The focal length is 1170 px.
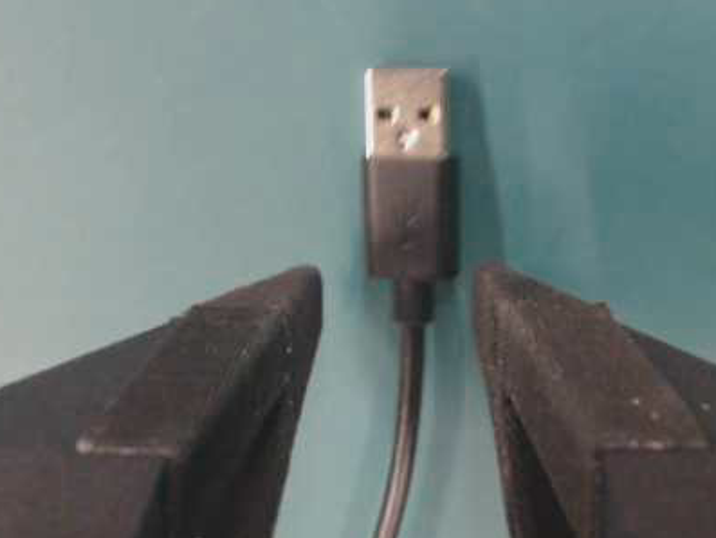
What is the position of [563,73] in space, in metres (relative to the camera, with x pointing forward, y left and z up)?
(0.174, -0.031, 0.029)

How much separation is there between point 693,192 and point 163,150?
0.082 m

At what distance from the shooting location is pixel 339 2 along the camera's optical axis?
177 millimetres

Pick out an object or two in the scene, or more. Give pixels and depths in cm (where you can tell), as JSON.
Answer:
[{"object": "USB plug", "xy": [408, 118], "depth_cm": 17.8}, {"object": "thin cable", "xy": [403, 450]}]

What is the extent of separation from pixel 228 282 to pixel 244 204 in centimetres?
1.3

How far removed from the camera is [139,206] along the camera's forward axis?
189 mm

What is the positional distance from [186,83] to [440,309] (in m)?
0.053

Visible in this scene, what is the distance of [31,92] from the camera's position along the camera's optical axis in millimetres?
187

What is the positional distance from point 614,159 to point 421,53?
0.033 metres

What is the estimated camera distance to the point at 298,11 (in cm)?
17.8

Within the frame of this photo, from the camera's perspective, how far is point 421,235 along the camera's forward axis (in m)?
0.179

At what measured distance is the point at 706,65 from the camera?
0.171m

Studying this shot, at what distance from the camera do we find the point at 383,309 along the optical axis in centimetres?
18.9

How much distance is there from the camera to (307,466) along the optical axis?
0.648 feet

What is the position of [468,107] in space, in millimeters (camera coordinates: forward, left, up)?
(178, -17, 25)
